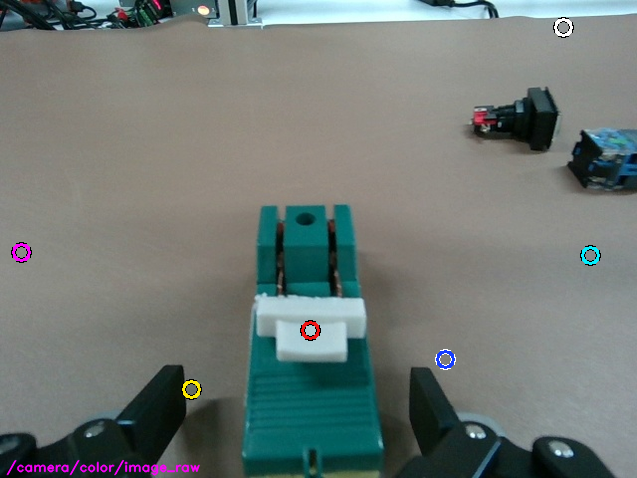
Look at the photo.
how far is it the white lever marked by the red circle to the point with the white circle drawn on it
around 69.1 cm
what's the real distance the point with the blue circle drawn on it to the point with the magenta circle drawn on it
around 23.8 cm
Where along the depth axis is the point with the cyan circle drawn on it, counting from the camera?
around 22.0 cm
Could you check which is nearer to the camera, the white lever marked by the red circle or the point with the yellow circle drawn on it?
the white lever marked by the red circle
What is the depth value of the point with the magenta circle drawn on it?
around 22.1 cm
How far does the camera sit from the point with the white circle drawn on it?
around 58.5 cm
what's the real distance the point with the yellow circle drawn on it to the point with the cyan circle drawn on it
around 22.4 cm
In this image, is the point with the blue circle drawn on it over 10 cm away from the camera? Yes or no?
yes
